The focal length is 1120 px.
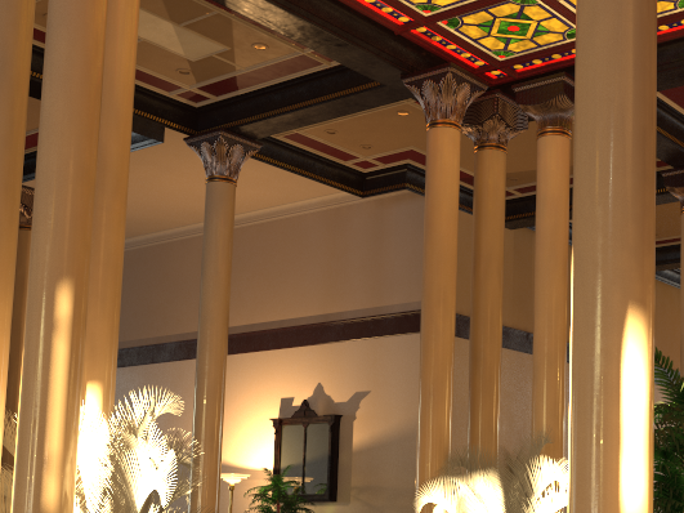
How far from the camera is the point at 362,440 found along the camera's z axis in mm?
16419

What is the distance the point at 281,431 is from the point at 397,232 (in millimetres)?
3564

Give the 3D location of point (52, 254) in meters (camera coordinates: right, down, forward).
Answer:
(-1.72, 0.01, 7.24)

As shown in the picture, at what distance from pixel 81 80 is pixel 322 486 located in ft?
33.7

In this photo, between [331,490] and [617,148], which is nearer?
[617,148]

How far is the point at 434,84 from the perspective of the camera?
462 inches

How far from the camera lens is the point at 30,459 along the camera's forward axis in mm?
6963

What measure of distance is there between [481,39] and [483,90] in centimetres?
57

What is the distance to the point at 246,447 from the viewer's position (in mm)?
18079

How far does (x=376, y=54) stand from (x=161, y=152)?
548 centimetres

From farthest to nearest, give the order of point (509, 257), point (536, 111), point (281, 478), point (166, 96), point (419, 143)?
point (509, 257)
point (281, 478)
point (419, 143)
point (166, 96)
point (536, 111)

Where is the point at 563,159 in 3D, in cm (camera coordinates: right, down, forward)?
(230, -102, 1170)

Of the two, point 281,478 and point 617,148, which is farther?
point 281,478

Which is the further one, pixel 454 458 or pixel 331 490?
pixel 331 490

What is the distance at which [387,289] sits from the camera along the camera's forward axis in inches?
657

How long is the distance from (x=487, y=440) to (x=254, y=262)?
8.01 m

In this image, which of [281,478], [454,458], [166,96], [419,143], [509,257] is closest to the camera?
[454,458]

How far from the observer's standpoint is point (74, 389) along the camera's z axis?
714cm

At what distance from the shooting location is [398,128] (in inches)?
568

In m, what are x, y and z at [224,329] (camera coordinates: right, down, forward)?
(-1.34, 0.88, 13.70)

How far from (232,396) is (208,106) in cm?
603

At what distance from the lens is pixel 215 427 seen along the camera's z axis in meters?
13.4

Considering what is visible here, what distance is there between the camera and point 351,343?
1697 centimetres
